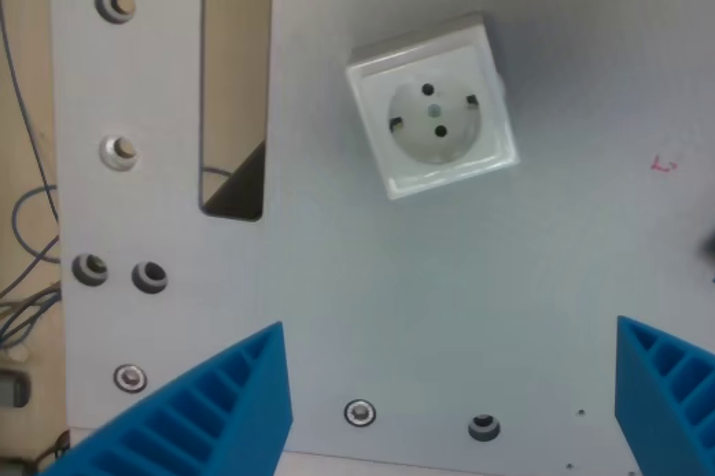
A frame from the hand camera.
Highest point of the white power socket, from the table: 5 cm
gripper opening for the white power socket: 6 cm
